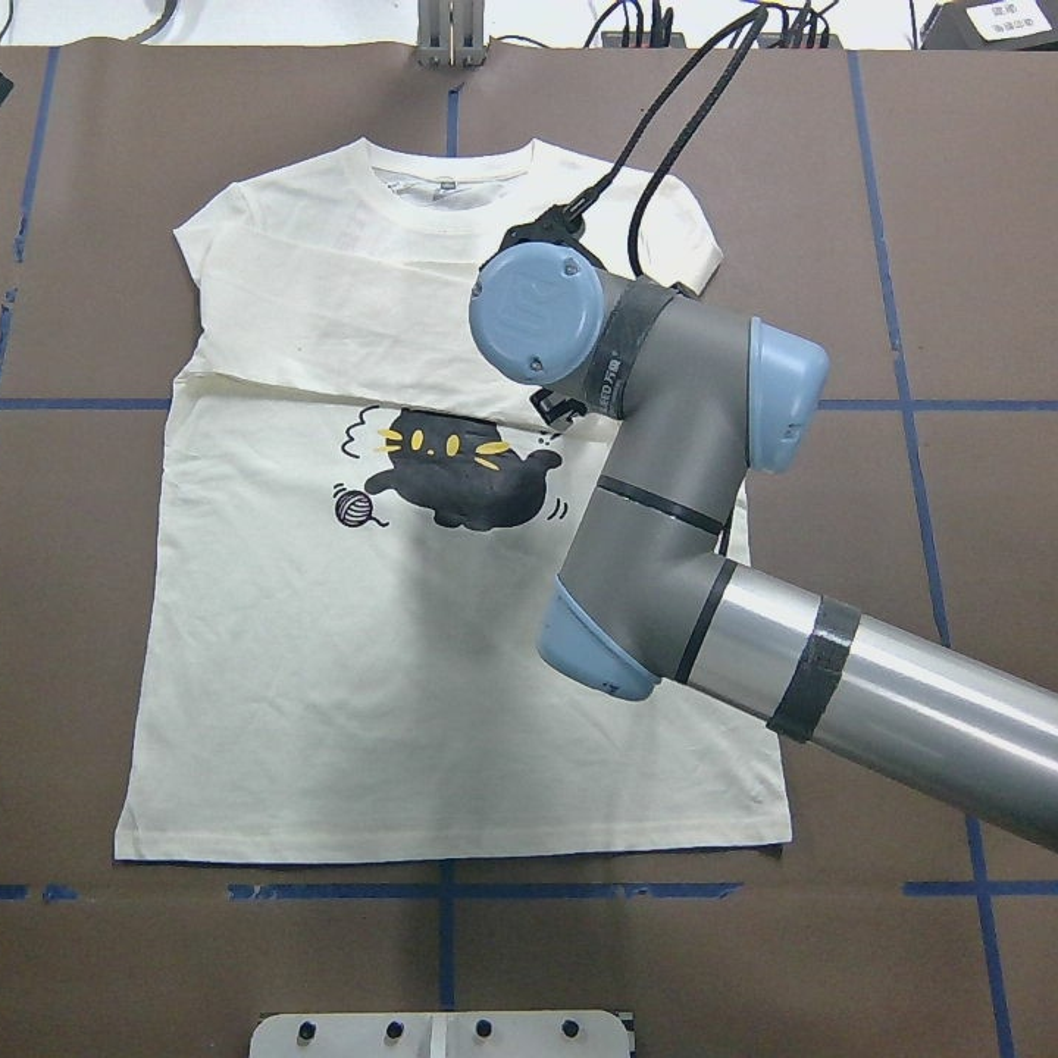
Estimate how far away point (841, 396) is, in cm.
90.4
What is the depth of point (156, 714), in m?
0.79
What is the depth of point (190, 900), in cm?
75.4
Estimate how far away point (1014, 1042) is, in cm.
72.9
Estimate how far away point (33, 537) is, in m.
0.85
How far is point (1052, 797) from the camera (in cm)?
49.4
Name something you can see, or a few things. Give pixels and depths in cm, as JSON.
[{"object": "aluminium frame post", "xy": [450, 33], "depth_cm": 99.1}]
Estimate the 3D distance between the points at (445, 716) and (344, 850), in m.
0.12
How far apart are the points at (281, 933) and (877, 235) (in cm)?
80.6
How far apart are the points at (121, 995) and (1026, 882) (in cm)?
66.6
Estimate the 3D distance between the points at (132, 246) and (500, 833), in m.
0.62
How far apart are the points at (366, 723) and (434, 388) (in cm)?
29.3
